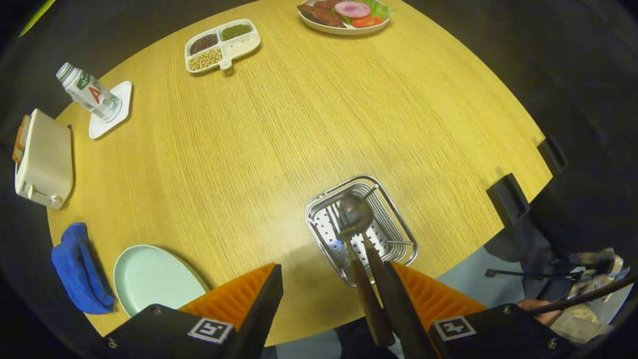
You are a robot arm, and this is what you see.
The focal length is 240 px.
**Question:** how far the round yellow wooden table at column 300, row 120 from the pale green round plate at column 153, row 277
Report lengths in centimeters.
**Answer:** 35.5 cm

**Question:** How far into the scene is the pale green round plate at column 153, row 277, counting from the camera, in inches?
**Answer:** 10.5 in

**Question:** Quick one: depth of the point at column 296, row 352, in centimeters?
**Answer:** 76.7 cm

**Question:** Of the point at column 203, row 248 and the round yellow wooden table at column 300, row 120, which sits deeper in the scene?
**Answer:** the round yellow wooden table at column 300, row 120

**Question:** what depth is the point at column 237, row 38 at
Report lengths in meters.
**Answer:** 0.403 m

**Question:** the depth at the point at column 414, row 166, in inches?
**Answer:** 12.3 in

